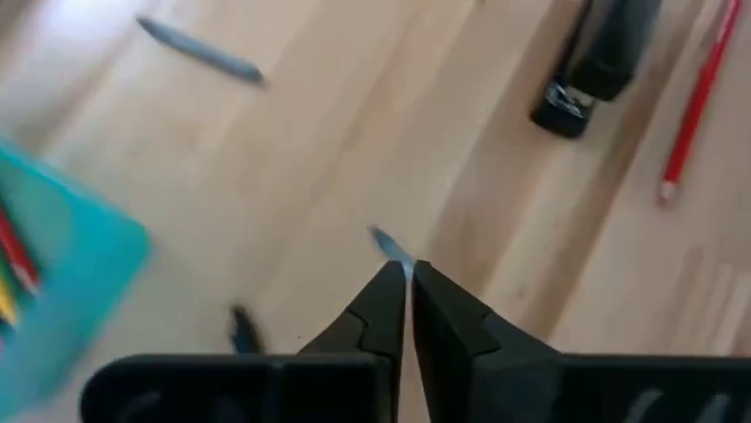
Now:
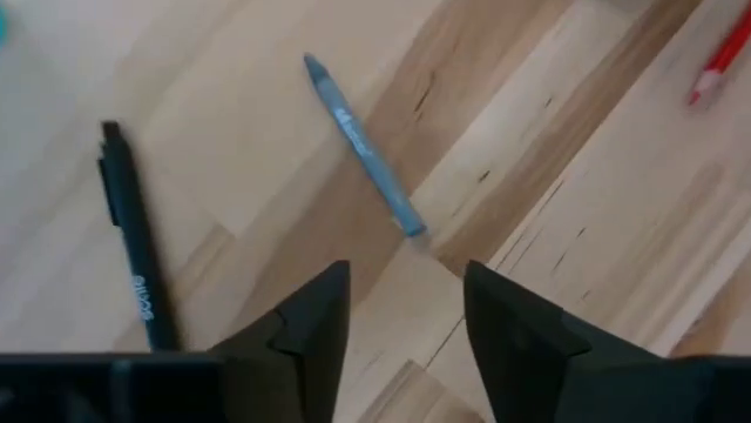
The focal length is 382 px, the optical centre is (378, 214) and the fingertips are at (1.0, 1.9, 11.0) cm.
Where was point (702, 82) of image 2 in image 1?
[664, 190]
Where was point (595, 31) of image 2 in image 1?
[572, 170]
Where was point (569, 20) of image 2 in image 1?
[553, 167]
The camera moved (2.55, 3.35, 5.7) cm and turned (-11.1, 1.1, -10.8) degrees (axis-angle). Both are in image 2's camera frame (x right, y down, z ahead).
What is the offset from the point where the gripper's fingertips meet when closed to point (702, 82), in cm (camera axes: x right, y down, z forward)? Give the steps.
Same point in image 1: (664, 190)
Lens distortion: small
Corrected for the turn = (664, 190) rotated by (11.1, -1.1, 10.8) degrees = (664, 170)
Shift in y = 170 - 82 = 88 px
Pixels from centre = 170 - 214 = -44 px
Depth = (focal length × move down - pixels from centre × move ahead) / shift = (382 × 3.35 - (-44) × 5.7) / 88 = (1279.7 - (-250.8)) / 88 = 1530.5 / 88 = 17.4 cm
Right of the camera ≈ 15.0 cm
Down from the camera ≈ -6.1 cm
From the fingertips = (right, down, depth) - fingertips = (15.0, -6.1, 17.4) - (1.0, 1.9, 11.0) = (14.0, -8.0, 6.4) cm
If I closed now, would that point be between the fingertips? no
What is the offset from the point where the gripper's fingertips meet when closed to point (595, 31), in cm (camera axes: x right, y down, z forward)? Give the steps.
Same point in image 1: (572, 170)
Lens distortion: small
Corrected for the turn = (572, 170) rotated by (11.1, -1.1, 10.8) degrees = (581, 132)
Shift in y = 132 - 31 = 101 px
Pixels from centre = 132 - 214 = -82 px
Depth = (focal length × move down - pixels from centre × move ahead) / shift = (382 × 3.35 - (-82) × 5.7) / 101 = (1279.7 - (-467.4)) / 101 = 1747.1 / 101 = 17.3 cm
Right of the camera ≈ 10.0 cm
Down from the camera ≈ -8.4 cm
From the fingertips = (right, down, depth) - fingertips = (10.0, -8.4, 17.3) - (1.0, 1.9, 11.0) = (9.0, -10.3, 6.3) cm
If I closed now, would that point be between the fingertips? no
